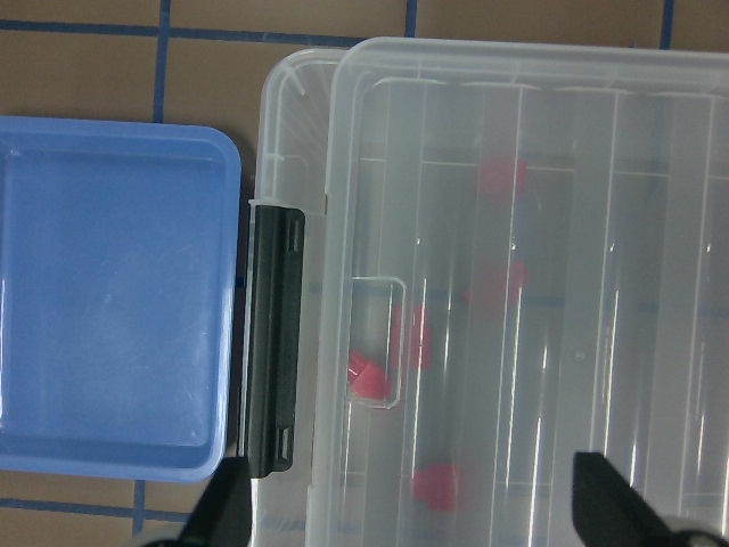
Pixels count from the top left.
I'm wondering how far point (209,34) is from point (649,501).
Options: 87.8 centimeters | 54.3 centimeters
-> 54.3 centimeters
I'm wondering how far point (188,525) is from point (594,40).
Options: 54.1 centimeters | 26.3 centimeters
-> 54.1 centimeters
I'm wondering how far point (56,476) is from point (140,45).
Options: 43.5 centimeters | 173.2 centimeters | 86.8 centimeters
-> 43.5 centimeters
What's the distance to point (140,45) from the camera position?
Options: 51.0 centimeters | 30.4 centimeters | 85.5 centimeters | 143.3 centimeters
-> 51.0 centimeters
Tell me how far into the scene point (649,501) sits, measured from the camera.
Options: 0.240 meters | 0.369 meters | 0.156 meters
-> 0.369 meters
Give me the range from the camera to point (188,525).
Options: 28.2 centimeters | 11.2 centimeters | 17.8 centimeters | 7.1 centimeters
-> 11.2 centimeters
